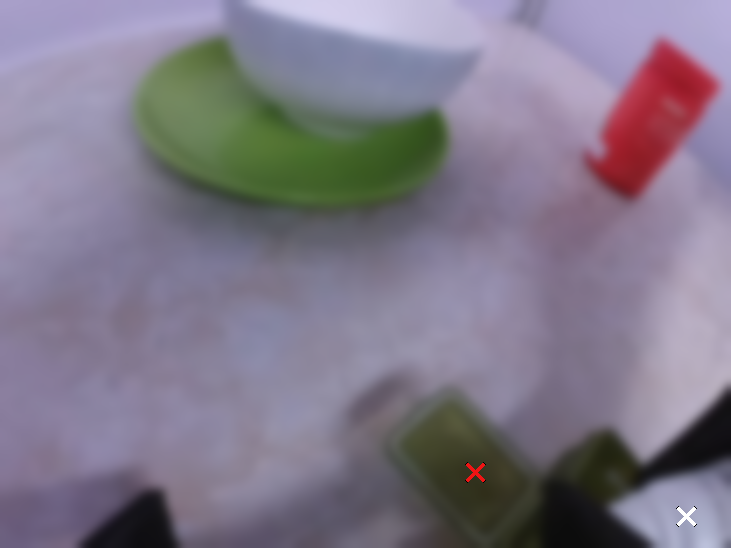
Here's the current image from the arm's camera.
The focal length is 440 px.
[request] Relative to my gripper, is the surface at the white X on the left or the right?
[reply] Right
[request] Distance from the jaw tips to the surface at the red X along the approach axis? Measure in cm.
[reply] 1.3 centimetres
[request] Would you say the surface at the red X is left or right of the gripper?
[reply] Right
